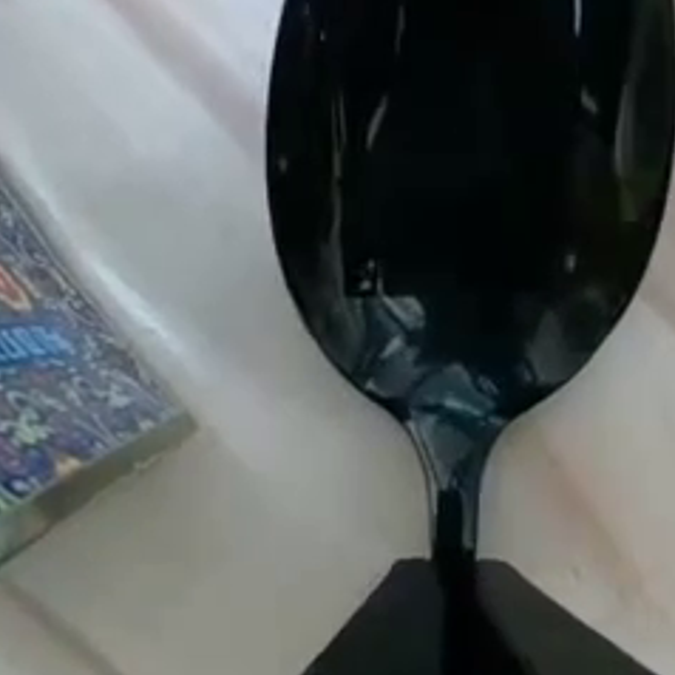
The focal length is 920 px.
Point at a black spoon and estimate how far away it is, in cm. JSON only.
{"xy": [475, 69], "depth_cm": 10.0}
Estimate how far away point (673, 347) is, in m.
0.112
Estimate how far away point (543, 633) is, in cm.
8.3
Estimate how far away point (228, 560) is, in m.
0.118
